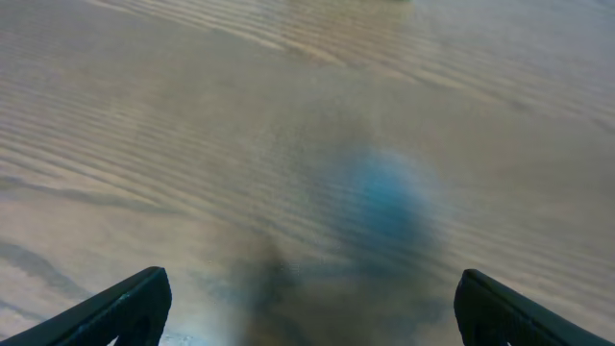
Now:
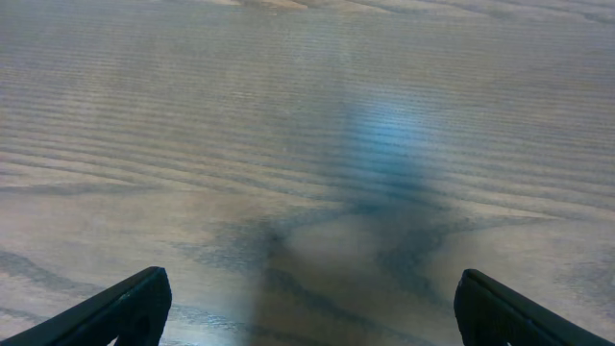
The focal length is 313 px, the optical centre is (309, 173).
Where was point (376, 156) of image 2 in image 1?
[390, 220]
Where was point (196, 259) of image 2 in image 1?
[210, 292]
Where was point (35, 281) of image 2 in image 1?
[51, 284]
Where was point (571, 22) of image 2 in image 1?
[582, 125]
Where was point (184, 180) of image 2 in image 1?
[208, 210]
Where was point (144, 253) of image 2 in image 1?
hidden
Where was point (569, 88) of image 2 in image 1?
[574, 187]
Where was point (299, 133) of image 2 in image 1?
[322, 185]
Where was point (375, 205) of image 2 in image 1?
[383, 268]
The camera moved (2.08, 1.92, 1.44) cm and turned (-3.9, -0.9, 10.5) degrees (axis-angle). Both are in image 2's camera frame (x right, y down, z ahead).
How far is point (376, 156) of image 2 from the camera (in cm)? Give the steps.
In image 1: (390, 220)
Lens distortion: small
With the camera's turn undone = (390, 220) rotated by (3.9, 0.9, -10.5) degrees = (400, 183)
Disparity in y = 183 - 156 = 27 px
Pixels from centre = 183 - 173 = 10 px
Depth = (focal length * move down - pixels from centre * move ahead) / disparity = (313 * 1.92 - 10 * 1.44) / 27 = (600.96 - 14.4) / 27 = 586.56 / 27 = 21.7 cm
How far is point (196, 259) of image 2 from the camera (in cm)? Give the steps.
In image 1: (210, 292)
Lens distortion: small
With the camera's turn undone = (210, 292) rotated by (3.9, 0.9, -10.5) degrees = (238, 283)
Disparity in x = 238 - 196 = 42 px
Pixels from centre = 238 - 309 = -71 px
Depth = (focal length * move right - pixels from centre * move ahead) / disparity = (313 * 2.08 - (-71) * 1.44) / 42 = (651.04 - (-102.24)) / 42 = 753.28 / 42 = 17.9 cm
